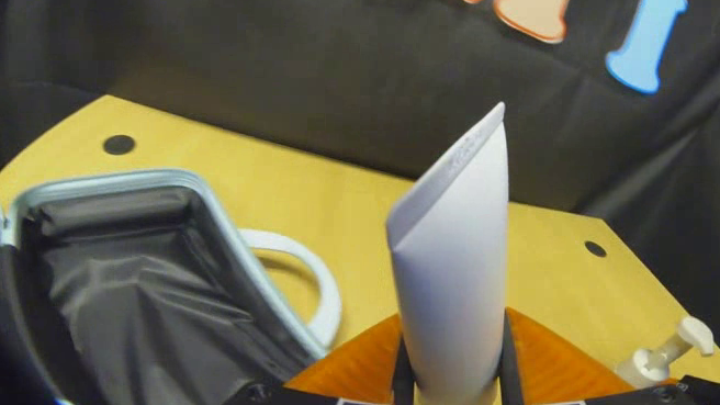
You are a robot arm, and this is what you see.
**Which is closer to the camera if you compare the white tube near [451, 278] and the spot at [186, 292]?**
the white tube near [451, 278]

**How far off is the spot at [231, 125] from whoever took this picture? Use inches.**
22.1 inches

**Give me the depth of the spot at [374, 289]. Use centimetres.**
35.3 centimetres

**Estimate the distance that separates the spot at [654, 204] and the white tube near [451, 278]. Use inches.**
35.3 inches

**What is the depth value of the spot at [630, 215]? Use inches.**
26.8 inches

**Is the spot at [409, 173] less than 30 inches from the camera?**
yes

